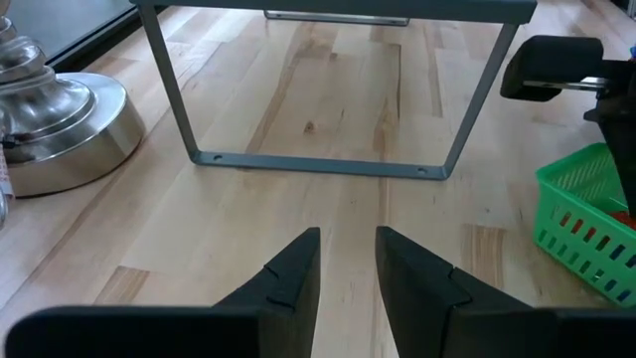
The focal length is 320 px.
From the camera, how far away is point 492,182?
26.2cm

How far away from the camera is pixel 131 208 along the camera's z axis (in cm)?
23.8

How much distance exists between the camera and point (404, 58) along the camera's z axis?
40.1 cm

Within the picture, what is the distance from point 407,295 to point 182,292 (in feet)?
0.535

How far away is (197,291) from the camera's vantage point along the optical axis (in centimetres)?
19.6

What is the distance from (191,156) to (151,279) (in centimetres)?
10.6

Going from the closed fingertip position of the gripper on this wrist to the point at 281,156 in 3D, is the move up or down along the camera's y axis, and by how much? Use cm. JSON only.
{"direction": "up", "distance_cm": 4.1}

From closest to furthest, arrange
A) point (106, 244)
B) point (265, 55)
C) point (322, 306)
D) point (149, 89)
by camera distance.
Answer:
1. point (322, 306)
2. point (106, 244)
3. point (149, 89)
4. point (265, 55)

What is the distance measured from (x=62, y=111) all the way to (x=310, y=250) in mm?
253

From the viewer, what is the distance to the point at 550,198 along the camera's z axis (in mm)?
191

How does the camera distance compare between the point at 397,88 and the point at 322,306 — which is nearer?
the point at 322,306

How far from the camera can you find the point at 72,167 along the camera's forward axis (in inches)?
9.38

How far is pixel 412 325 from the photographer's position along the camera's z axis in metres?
0.075

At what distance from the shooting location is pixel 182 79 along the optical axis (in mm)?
357

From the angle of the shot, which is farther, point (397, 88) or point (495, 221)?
point (397, 88)

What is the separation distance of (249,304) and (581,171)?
234 mm

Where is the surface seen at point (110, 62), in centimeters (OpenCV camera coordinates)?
(-25.0, -14.3, 38.0)

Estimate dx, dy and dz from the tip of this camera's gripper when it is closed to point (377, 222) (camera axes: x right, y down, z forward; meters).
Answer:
(0.031, 0.010, 0.124)

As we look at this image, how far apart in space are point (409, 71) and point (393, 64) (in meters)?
0.024

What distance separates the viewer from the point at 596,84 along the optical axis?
0.188m

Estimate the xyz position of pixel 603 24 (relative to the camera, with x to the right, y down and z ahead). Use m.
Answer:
(0.440, -0.246, 0.496)

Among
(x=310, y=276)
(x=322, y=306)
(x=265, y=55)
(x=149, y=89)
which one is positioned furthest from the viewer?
(x=265, y=55)

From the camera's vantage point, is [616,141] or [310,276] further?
[616,141]

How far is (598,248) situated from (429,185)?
111 mm

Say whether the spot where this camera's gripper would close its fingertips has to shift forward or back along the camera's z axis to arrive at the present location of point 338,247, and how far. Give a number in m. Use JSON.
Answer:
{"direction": "forward", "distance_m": 0.110}

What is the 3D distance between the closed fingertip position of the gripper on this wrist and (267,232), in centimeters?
12.7

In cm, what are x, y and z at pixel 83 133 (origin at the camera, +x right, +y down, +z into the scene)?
(-17.7, -3.6, 23.8)
